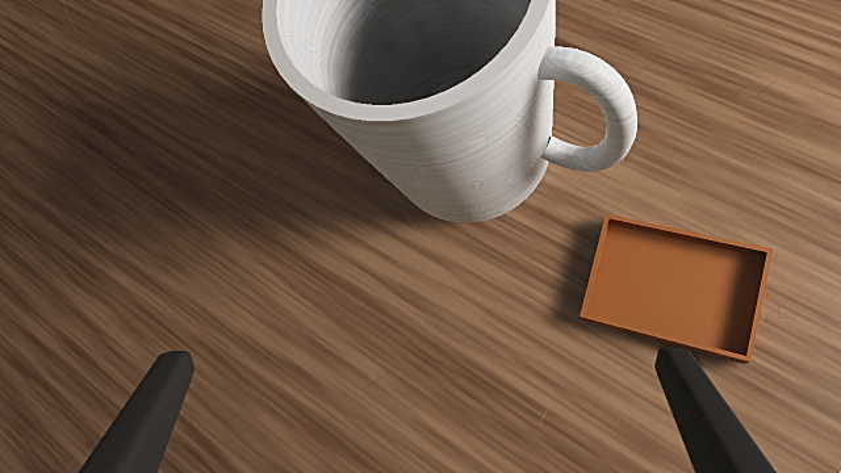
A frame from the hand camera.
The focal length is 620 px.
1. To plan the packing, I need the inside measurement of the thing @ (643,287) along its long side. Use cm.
6.1
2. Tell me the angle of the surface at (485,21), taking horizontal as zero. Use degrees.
87
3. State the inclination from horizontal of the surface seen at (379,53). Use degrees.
87
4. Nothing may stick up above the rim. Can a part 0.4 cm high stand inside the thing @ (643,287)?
Yes.
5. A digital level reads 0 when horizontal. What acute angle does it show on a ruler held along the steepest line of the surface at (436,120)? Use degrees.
88
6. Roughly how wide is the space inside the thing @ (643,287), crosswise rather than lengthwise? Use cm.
4.2
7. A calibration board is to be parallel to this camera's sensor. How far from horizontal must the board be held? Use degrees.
21
